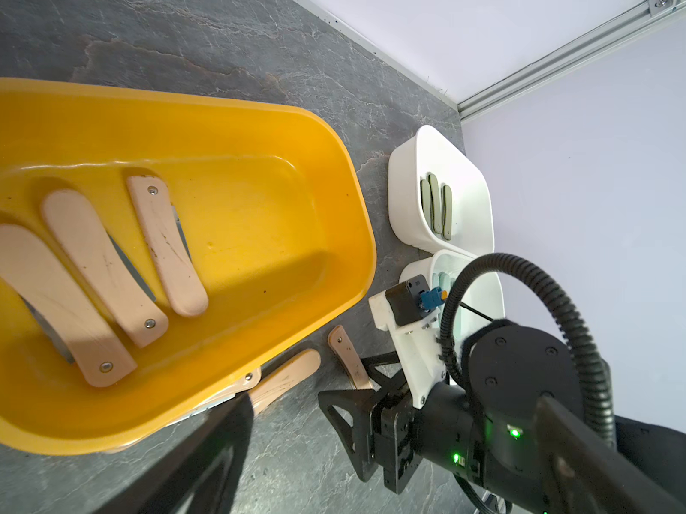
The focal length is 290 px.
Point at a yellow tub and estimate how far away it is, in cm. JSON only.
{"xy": [256, 168], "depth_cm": 27.5}
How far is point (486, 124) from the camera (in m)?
0.708
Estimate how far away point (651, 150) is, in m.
0.524
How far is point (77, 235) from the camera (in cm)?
17.2
